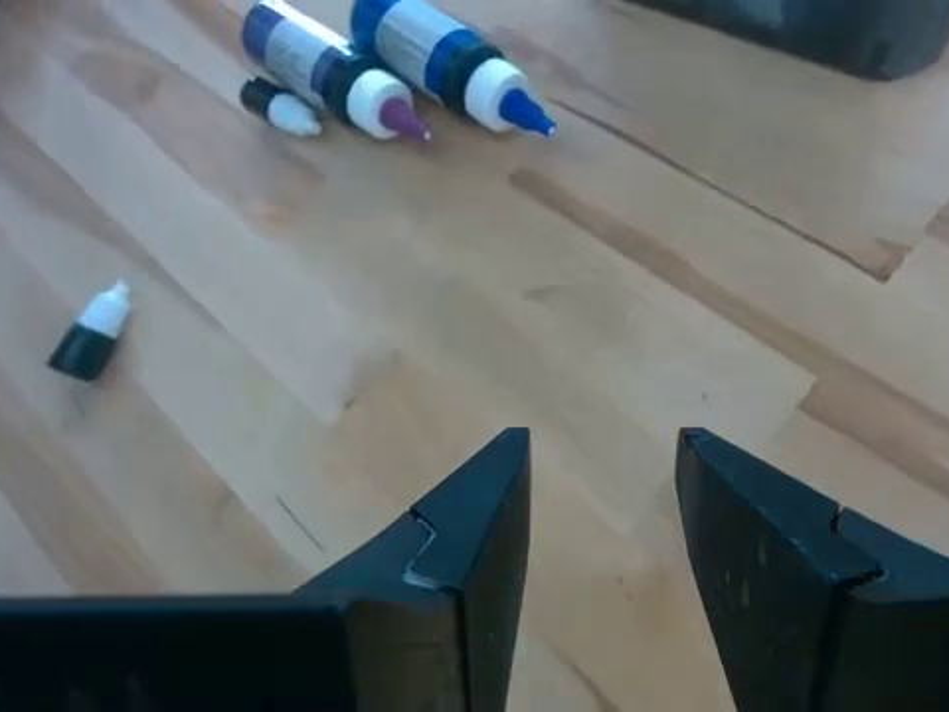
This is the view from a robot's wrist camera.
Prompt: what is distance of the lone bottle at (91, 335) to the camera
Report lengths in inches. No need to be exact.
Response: 12 inches.

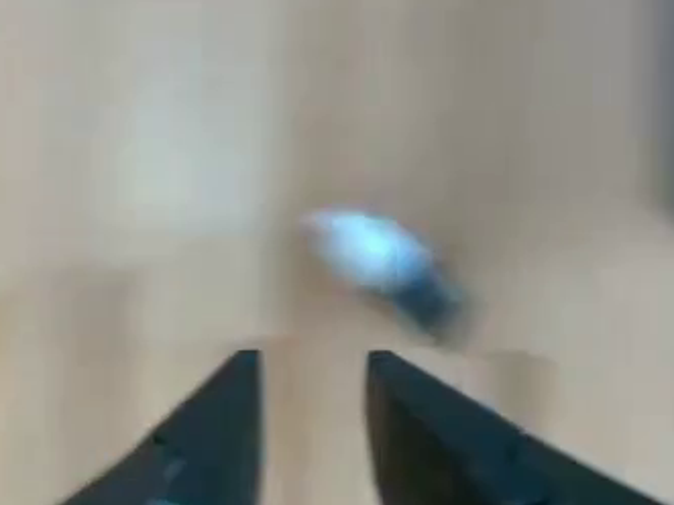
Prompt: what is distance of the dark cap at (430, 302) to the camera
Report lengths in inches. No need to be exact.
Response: 8 inches.

